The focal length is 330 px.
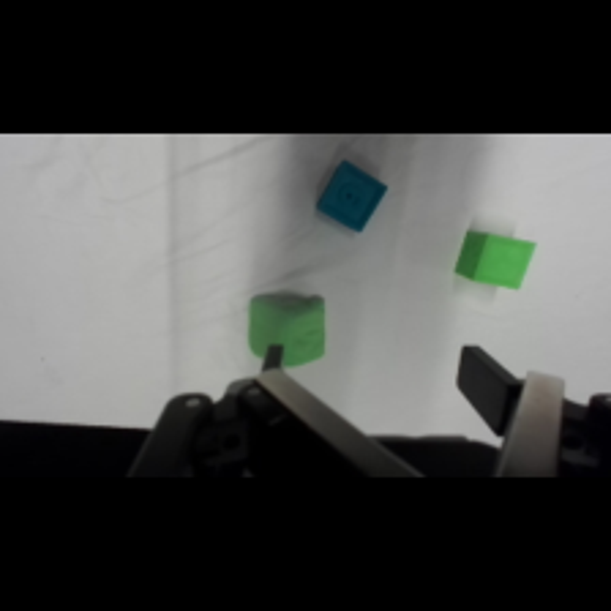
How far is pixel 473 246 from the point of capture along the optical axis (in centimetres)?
40.1

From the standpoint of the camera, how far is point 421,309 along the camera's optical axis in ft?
1.474

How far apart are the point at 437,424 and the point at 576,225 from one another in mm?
329

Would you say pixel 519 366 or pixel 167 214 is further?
pixel 519 366

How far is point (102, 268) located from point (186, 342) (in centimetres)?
14.1

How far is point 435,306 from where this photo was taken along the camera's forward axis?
1.473ft

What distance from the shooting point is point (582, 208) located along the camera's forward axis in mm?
418

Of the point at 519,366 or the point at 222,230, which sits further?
the point at 519,366

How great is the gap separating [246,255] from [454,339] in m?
0.307

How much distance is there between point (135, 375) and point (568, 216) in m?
0.615

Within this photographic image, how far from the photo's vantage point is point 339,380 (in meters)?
0.476

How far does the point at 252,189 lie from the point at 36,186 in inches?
10.08

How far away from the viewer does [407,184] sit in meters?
0.404

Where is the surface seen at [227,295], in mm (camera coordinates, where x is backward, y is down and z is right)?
(-437, -18, -104)

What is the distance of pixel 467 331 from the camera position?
46.0 cm

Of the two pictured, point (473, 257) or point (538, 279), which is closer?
point (473, 257)

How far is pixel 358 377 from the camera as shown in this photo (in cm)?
47.6

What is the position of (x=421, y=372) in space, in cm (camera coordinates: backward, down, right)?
(-47.6, 9.1, 16.5)

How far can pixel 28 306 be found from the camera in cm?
43.3

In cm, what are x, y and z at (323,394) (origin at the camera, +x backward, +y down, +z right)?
(-48.1, 12.4, 2.4)

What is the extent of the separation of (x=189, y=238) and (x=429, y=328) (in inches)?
13.42
